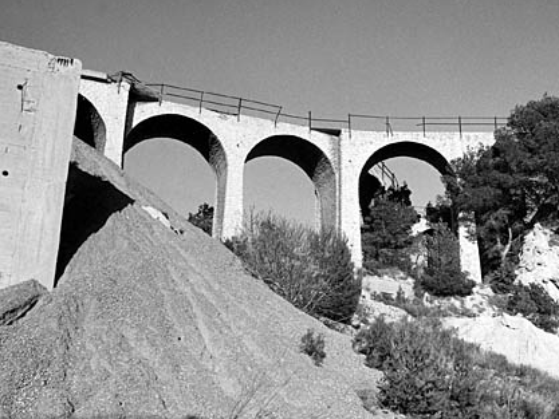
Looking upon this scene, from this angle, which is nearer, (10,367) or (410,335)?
(10,367)

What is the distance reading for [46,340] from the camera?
30.1ft

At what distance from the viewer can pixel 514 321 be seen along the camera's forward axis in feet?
63.0

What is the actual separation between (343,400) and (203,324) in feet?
9.31

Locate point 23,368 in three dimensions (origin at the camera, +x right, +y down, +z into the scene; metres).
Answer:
(-3.31, 2.09, 8.59)

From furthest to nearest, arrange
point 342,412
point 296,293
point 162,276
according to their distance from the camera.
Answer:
point 296,293
point 162,276
point 342,412

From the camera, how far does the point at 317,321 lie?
14.5 m

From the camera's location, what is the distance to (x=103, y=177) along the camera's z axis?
17.2m

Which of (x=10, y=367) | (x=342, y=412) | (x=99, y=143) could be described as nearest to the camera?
(x=10, y=367)

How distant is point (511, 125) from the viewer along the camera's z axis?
27049 mm

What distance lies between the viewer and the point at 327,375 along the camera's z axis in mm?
11484

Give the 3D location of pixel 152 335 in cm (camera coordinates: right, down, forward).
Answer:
(-203, 204, 1040)

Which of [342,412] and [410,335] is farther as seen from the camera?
[410,335]

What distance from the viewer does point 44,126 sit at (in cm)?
1153

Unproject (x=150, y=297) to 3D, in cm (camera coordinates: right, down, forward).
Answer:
(-224, 157, 1136)

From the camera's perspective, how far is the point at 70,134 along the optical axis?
11773 millimetres

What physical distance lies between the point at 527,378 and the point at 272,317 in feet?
22.8

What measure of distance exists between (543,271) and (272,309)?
49.4ft

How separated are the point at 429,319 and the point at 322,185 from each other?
32.6 ft

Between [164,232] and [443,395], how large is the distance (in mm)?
7372

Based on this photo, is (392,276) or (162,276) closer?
(162,276)

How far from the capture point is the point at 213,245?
16.7 meters

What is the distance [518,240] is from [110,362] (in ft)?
68.8
